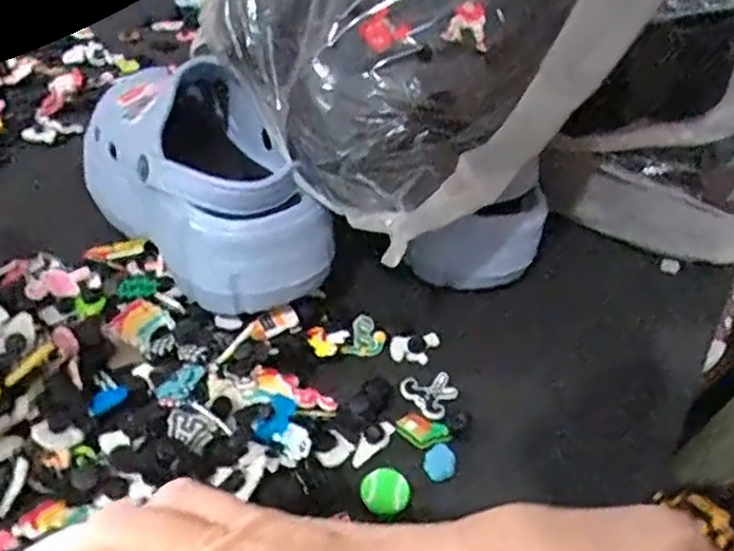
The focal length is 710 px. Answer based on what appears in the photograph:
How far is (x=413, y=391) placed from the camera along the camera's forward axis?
15.99 inches

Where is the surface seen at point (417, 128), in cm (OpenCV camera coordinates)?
(2.5, -7.2, 34.7)

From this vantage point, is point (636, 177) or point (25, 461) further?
point (636, 177)

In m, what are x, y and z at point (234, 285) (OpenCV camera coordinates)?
(-0.076, 0.006, 0.404)

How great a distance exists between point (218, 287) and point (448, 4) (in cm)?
19.6

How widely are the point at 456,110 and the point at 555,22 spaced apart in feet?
0.218

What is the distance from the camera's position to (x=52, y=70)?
0.711m

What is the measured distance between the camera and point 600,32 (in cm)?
37.3

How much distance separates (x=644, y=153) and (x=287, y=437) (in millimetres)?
338

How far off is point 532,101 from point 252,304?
194 mm

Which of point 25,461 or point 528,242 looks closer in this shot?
point 25,461

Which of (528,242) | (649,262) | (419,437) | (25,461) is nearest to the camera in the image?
(25,461)

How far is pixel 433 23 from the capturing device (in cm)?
34.5

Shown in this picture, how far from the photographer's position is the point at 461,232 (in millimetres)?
461

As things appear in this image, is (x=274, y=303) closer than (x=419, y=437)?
No

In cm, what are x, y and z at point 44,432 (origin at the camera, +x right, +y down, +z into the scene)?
(-15.6, 7.6, 34.4)

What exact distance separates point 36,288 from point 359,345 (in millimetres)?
199

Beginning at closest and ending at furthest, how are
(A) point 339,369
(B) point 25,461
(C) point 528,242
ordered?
1. (B) point 25,461
2. (A) point 339,369
3. (C) point 528,242

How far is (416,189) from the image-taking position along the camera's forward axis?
35.0cm

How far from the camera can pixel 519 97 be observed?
35.6cm

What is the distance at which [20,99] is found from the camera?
2.124 ft

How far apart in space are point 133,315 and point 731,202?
43.6cm

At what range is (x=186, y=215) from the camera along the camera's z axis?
1.307 feet
